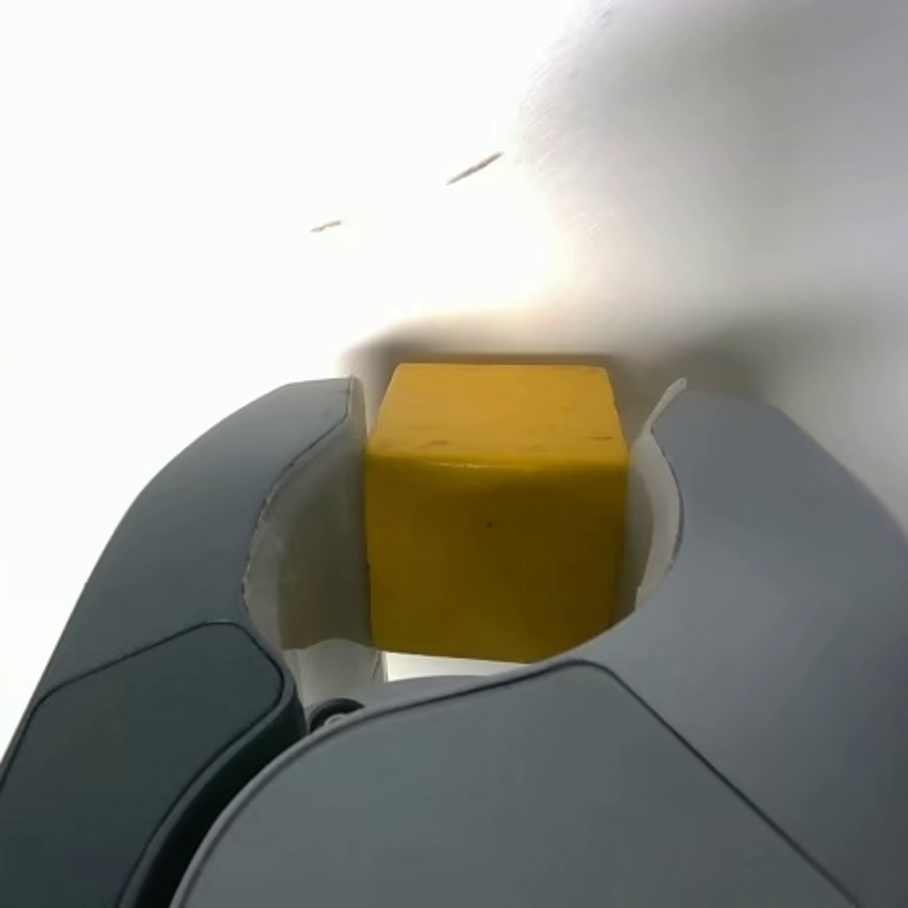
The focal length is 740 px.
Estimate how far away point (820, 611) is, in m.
0.07
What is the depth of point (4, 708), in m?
0.24
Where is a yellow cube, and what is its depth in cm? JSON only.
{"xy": [494, 462], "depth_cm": 11.2}
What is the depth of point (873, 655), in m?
0.06
